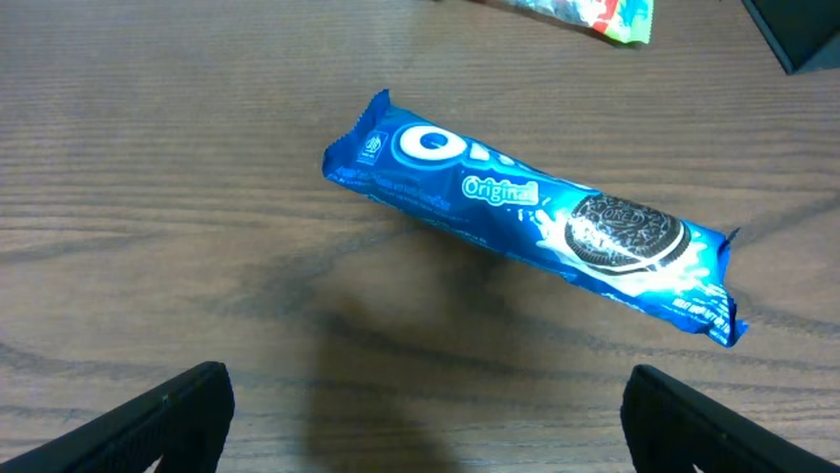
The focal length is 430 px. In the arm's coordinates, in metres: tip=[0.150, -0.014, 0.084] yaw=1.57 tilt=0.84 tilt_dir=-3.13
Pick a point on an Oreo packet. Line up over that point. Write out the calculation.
Oreo packet: at (643, 256)
Spot straight below the gripper: (423, 399)
Gap right in the image ≈ 0.086 m
Gap up in the image ≈ 0.052 m
Image right, in the arm's axes = (cos(yaw), sin(yaw)) = (cos(1.57), sin(1.57)) = (0.001, 1.000)
Image up, in the arm's axes = (-sin(yaw), cos(yaw)) = (-1.000, 0.001)
Move = gap right × image right + gap up × image up = 0.086 × (0.001, 1.000) + 0.052 × (-1.000, 0.001) = (-0.052, 0.086) m
Goal = tip + move = (0.150, -0.014) + (-0.052, 0.086) = (0.098, 0.072) m
Distance to move = √((-0.052)² + 0.086²) = 0.100 m
Lined up to begin with (within 0.02 m)? 0.100 ≥ 0.02, so no
